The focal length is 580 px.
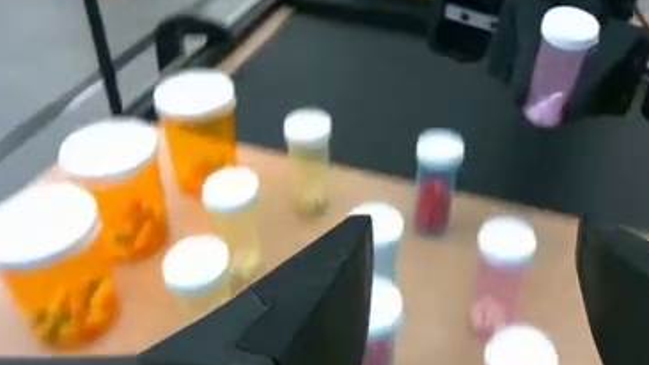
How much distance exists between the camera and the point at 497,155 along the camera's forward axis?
484 millimetres

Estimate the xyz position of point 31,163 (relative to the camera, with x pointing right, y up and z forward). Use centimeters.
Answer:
(-81.8, 5.8, 179.0)

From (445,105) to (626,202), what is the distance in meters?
0.191

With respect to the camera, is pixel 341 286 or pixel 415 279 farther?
pixel 415 279

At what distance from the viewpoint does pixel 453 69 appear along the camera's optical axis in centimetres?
60.1

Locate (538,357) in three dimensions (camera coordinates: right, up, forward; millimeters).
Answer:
(82, -67, 213)

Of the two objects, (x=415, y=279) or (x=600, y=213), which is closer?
(x=415, y=279)

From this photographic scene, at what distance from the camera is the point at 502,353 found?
0.219m

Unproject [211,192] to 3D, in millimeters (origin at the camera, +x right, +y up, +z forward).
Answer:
(-53, -4, 295)

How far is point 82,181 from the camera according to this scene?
12.09 inches

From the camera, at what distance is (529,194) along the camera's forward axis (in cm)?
44.4

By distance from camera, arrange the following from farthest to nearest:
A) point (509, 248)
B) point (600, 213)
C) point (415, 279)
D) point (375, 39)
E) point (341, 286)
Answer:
point (375, 39) → point (600, 213) → point (415, 279) → point (509, 248) → point (341, 286)

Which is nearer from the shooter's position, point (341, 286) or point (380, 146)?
point (341, 286)

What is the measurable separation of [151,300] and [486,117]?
1.108 ft

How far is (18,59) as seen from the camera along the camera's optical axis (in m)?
2.166

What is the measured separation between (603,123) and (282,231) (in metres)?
0.346

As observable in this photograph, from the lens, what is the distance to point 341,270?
0.272ft

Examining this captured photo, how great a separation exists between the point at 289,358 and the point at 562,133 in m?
0.502

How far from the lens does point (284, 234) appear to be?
36.3cm

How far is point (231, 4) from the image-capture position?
258.9 cm

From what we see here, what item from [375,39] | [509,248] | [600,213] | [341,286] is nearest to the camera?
[341,286]

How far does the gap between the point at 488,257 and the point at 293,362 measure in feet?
0.692

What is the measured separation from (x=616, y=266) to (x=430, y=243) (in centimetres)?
27.1
